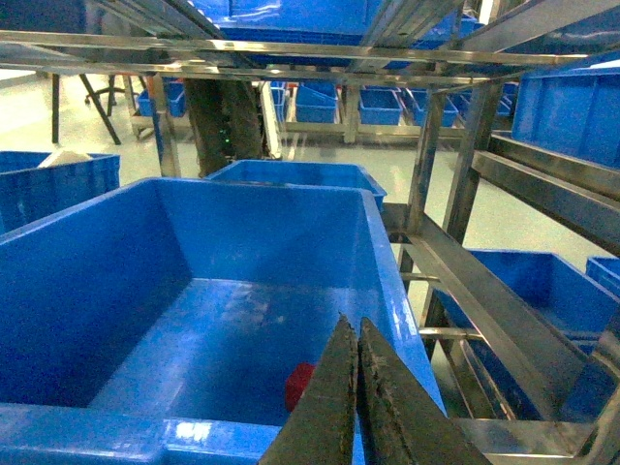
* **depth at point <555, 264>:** 1.202 m
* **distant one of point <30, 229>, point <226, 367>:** point <226, 367>
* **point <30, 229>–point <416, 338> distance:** 0.364 m
